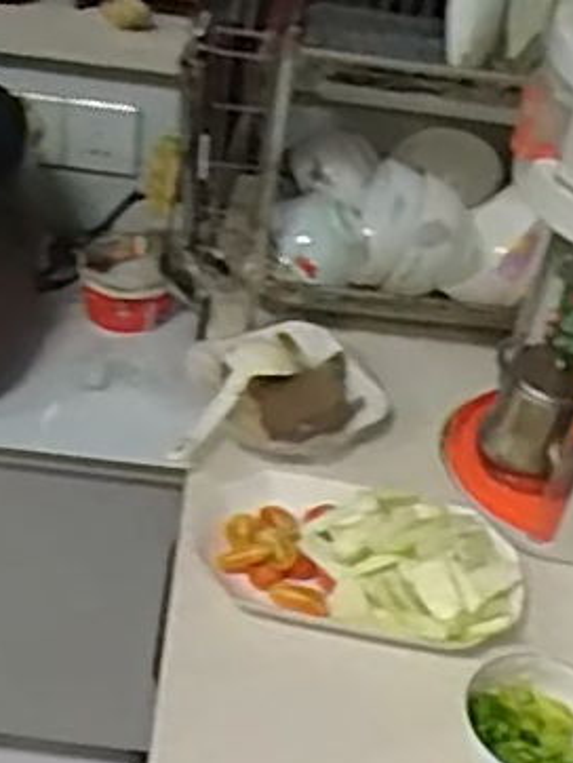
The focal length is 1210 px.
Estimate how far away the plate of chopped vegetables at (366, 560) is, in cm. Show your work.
Endpoints: (209, 530), (525, 595)
Physical span: about 26.2 cm
Apparent span = sqrt((525 - 209)^2 + (595 - 530)^2) = 323 px
Depth = focal length * physical span / apparent span = 1210 * 26.2 / 323 = 98.1 cm
